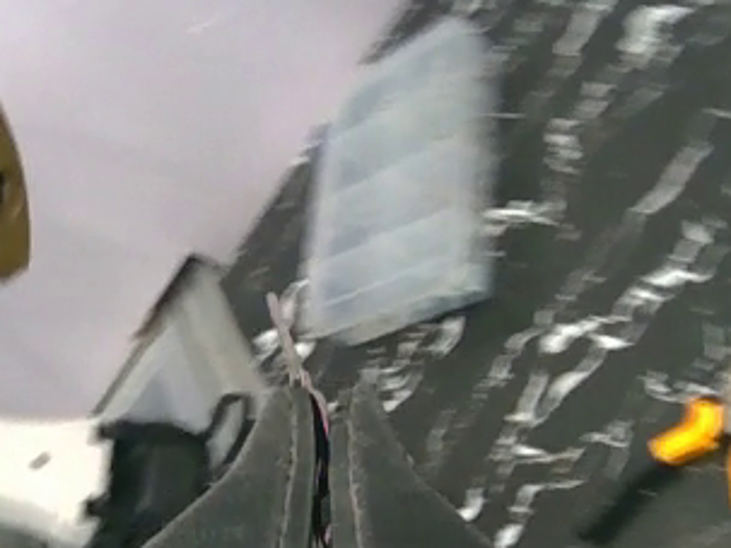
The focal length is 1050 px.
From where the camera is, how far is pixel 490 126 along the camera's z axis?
2.242 feet

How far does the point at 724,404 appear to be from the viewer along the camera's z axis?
48.8cm

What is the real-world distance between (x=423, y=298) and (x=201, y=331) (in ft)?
1.009

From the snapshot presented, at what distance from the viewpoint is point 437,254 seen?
63.5 cm

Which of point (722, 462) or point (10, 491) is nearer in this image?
point (722, 462)

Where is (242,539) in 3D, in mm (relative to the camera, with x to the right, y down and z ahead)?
(-10, 22, 88)

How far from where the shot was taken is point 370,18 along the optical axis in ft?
2.847

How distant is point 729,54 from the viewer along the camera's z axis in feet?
1.868

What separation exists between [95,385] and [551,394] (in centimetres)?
53.0

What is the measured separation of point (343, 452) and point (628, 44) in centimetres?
56.1

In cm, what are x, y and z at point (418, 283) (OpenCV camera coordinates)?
(3.2, 0.6, 63.7)

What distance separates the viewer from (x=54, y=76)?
2.636 feet

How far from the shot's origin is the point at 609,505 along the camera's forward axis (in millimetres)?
513

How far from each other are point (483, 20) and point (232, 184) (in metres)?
0.277

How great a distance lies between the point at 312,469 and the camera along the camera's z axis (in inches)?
4.22

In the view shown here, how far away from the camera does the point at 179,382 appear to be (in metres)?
0.880

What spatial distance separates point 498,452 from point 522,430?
20mm

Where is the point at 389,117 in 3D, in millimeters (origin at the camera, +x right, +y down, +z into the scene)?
(16, -108, 721)

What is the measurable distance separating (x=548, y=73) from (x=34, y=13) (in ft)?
1.260
